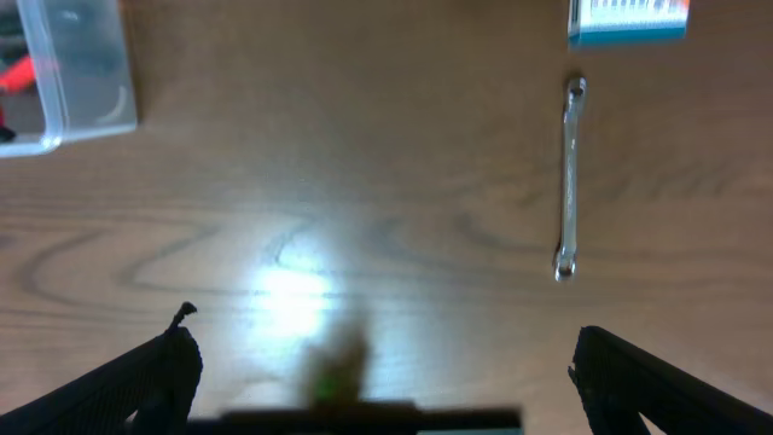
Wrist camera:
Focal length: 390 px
Lining my fingers up with the wrench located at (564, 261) takes a sideways move of 6 in to the right.
In the plane at right angles to the fingers, the tool must move to align with the small screwdriver box located at (608, 22) by 6 in to the right and 3 in up.
Depth-wise, along the approach, the wrench lies in front of the fingers by 9 in.
